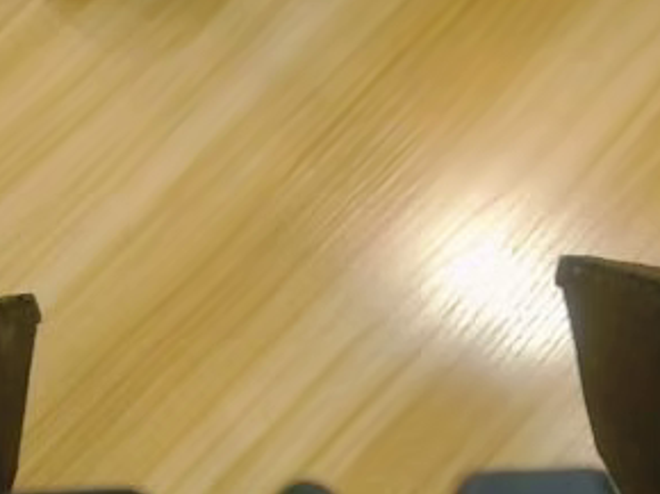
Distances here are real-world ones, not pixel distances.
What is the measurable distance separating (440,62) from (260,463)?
7.11 inches

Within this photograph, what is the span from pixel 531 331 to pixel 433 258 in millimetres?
49

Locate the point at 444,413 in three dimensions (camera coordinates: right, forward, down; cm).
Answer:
(4.6, 26.5, 6.6)

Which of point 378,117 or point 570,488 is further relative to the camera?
point 378,117

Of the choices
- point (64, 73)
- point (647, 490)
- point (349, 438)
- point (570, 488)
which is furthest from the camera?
point (64, 73)

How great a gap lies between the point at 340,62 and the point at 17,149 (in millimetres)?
136

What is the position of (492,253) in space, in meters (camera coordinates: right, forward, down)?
(0.066, 0.281, 0.003)

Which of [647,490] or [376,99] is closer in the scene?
[647,490]

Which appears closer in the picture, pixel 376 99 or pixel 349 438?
pixel 349 438

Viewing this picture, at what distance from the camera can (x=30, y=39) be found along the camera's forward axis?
11.19 inches

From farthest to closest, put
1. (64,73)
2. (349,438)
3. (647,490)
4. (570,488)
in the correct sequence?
1. (64,73)
2. (349,438)
3. (647,490)
4. (570,488)

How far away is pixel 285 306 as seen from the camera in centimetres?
26.9

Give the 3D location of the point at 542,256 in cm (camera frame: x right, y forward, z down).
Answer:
(8.6, 28.3, 0.4)

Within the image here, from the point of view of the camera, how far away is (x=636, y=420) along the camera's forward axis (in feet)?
0.315

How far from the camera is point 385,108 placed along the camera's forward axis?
292mm

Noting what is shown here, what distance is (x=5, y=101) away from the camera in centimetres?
27.7

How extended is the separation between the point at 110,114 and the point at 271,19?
78 millimetres

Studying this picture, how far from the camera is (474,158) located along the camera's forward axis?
29.0cm

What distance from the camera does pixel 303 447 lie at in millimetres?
257

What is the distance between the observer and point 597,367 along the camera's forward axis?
10.9 centimetres

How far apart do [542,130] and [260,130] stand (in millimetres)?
117

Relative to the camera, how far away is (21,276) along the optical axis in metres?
0.262

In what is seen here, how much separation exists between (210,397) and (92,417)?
0.047 metres
